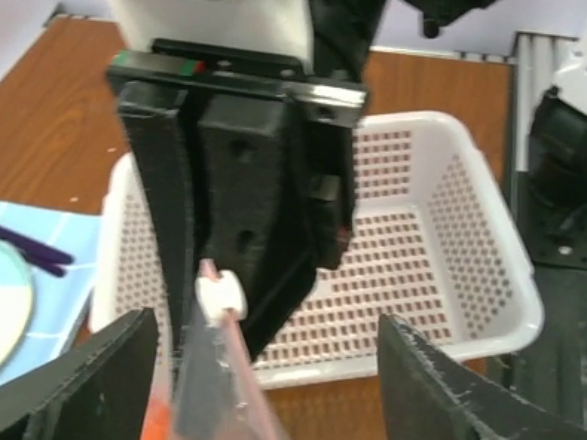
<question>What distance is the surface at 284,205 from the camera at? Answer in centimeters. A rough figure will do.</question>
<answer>18 cm.</answer>
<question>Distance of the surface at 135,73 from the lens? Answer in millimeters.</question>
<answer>169 mm.</answer>
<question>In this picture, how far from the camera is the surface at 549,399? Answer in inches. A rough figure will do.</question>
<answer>20 in.</answer>
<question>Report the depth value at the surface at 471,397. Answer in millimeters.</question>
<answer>93 mm.</answer>
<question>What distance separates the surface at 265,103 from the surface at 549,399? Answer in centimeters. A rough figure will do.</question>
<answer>45 cm.</answer>
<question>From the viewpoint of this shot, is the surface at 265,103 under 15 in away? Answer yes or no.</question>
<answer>Yes.</answer>
